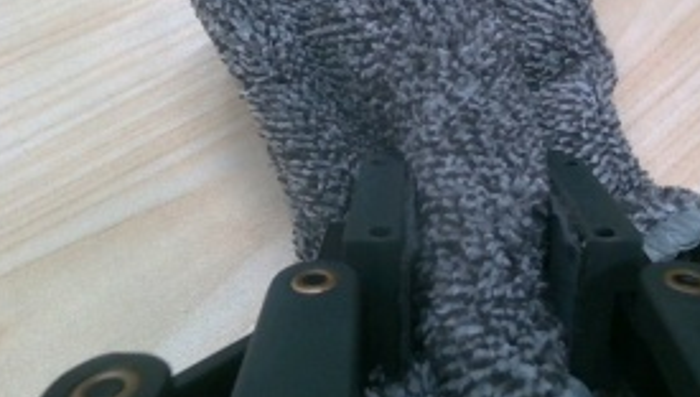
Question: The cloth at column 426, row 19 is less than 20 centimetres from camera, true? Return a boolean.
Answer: true

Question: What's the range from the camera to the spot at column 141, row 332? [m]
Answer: 0.12 metres

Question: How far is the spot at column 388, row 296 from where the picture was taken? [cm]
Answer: 8 centimetres

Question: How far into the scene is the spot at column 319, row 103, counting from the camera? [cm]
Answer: 10 centimetres

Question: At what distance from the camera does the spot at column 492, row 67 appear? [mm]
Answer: 97 millimetres

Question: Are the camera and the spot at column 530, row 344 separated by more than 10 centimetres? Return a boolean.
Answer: false

